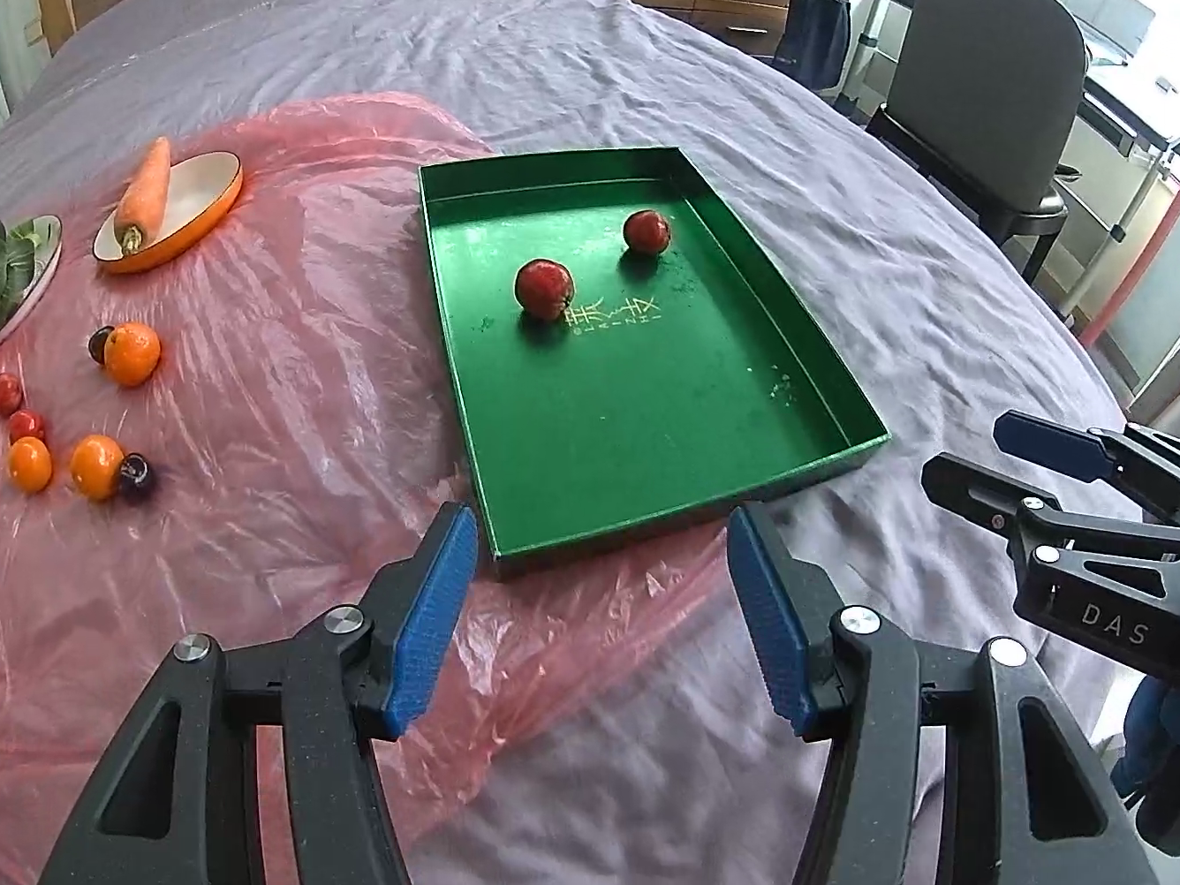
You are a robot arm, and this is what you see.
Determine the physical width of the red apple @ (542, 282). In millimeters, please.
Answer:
I'd put it at 35 millimeters.
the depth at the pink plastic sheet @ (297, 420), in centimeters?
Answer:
Maybe 26.2 centimeters.
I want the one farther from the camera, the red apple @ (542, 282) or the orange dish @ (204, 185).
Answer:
The orange dish.
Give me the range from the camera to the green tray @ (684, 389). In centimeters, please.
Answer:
The green tray @ (684, 389) sits about 31.3 centimeters away.
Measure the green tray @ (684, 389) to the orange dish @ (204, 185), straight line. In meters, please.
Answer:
roughly 0.476 meters
